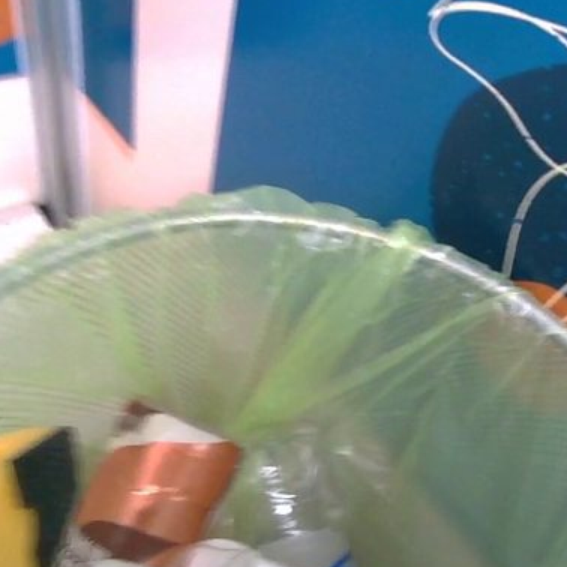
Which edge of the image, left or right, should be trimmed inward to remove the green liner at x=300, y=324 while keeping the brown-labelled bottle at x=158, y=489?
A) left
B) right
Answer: B)
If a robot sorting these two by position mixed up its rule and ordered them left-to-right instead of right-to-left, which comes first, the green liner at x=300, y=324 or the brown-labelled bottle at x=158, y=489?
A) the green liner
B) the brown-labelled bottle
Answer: B)
